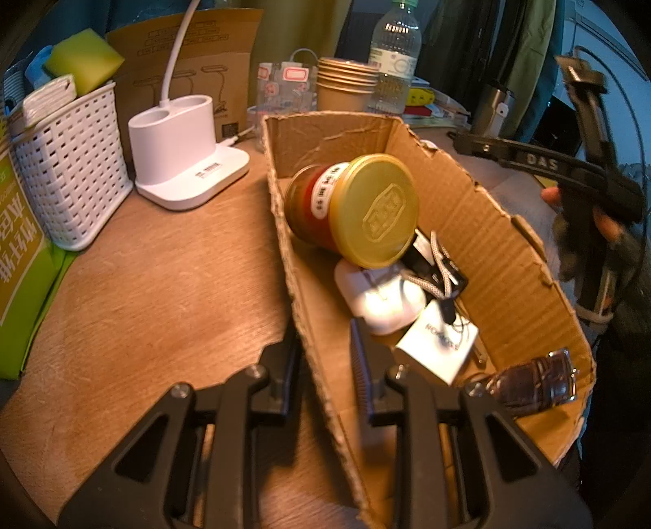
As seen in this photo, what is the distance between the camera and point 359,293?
0.13 m

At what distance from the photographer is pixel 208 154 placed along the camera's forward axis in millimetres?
215

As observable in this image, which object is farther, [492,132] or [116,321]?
[492,132]

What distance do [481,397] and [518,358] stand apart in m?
0.08

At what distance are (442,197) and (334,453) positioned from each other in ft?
0.58

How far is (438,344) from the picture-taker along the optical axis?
110mm

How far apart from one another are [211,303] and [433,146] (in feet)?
0.64

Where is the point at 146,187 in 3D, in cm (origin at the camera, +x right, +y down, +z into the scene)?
(-15.9, -6.8, 17.5)

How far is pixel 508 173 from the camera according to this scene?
0.38m

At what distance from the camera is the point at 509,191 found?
318 mm

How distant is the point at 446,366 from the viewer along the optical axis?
10.2cm

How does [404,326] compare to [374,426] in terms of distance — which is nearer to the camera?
[374,426]

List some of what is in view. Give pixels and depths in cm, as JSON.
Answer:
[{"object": "white rounded case", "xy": [383, 301], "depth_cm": 12.4}]

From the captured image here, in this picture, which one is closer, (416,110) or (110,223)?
(110,223)

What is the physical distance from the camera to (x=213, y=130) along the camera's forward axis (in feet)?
0.69

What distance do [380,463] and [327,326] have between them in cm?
8.1

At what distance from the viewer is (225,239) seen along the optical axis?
167 millimetres

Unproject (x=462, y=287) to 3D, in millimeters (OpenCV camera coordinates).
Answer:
(78, 14, 126)
